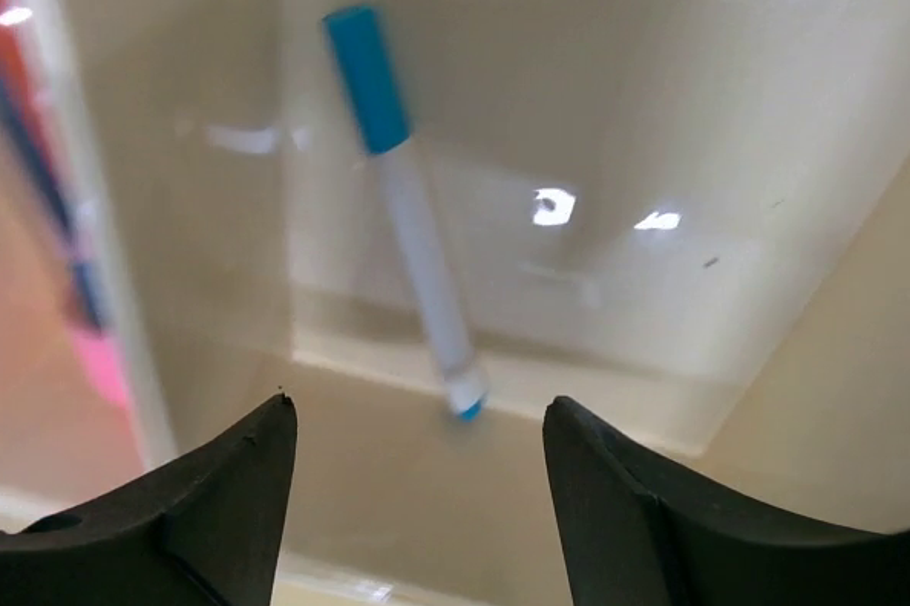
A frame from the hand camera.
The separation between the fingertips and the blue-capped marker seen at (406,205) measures 5.3 centimeters.
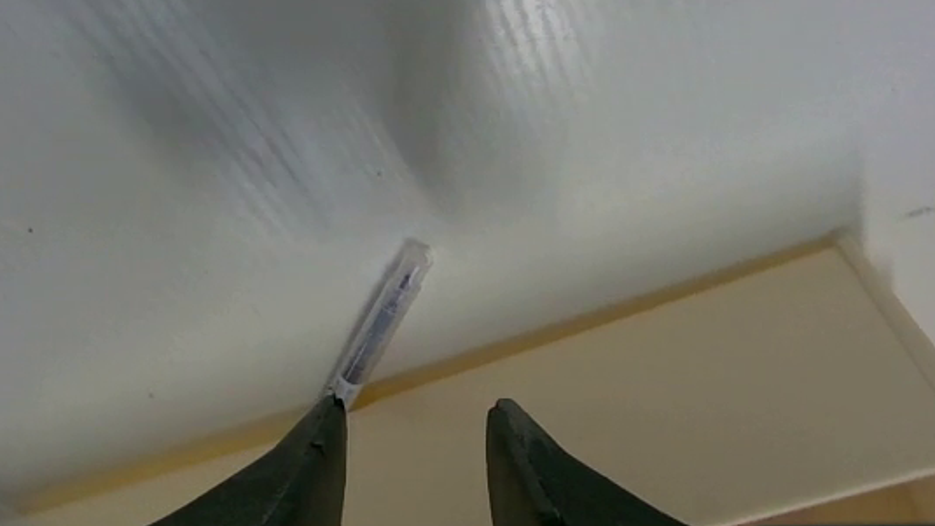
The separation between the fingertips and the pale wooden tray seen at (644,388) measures 7.7 centimeters.
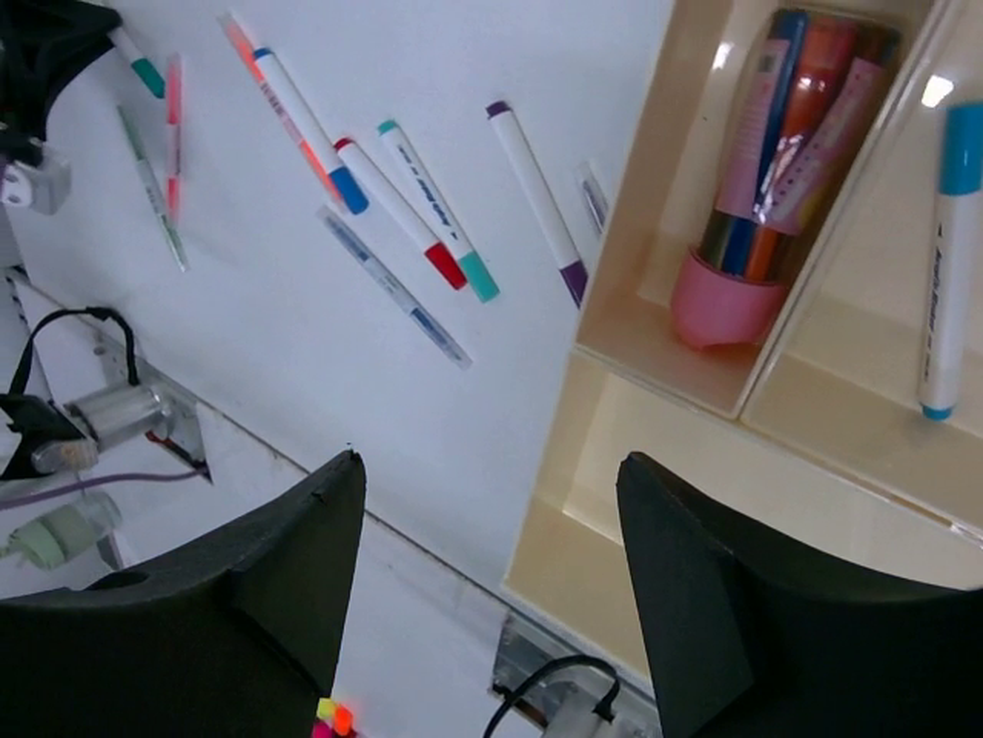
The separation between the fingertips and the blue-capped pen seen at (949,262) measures 20.4 centimeters.
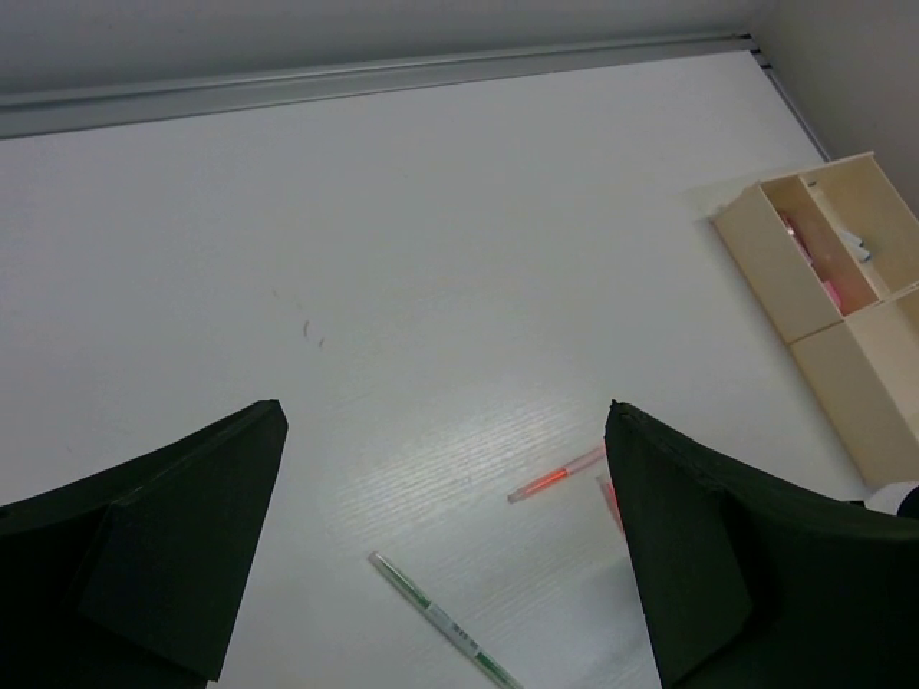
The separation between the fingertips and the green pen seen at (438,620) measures 30.8 centimeters.
